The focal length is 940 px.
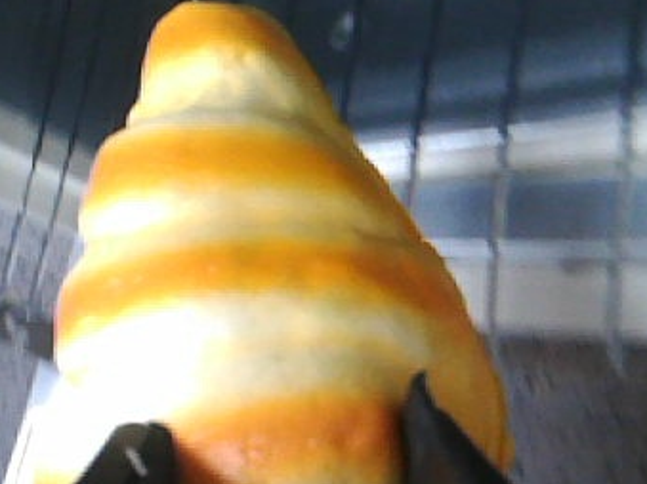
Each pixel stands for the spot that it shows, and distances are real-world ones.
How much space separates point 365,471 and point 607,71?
0.163 metres

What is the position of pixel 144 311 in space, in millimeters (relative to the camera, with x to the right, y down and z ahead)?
(-22, 9, 114)

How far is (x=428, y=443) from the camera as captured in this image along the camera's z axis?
0.104m

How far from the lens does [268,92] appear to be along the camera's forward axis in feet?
0.465

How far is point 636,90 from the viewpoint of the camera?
233 mm

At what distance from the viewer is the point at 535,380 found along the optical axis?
0.815 ft

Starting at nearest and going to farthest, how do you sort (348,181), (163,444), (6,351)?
(163,444) → (348,181) → (6,351)

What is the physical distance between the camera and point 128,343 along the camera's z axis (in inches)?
4.45

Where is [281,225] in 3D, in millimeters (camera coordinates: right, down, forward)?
(-5, -2, 121)

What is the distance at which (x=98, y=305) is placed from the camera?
0.383 feet

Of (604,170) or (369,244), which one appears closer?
(369,244)

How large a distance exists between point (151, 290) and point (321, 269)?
21 millimetres

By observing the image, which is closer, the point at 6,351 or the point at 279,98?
the point at 279,98

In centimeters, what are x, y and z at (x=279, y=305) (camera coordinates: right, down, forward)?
(-0.5, 0.8, 11.3)

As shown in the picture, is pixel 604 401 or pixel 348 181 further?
pixel 604 401

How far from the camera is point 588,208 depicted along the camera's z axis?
0.767ft

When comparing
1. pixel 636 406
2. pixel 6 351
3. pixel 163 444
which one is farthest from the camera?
pixel 6 351

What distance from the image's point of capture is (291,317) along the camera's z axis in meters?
0.113

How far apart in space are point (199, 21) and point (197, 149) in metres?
0.035

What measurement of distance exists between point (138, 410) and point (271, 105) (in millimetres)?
52

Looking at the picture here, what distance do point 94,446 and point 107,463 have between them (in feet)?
0.052

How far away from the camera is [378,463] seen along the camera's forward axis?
0.107m

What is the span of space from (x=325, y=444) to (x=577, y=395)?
0.149 metres
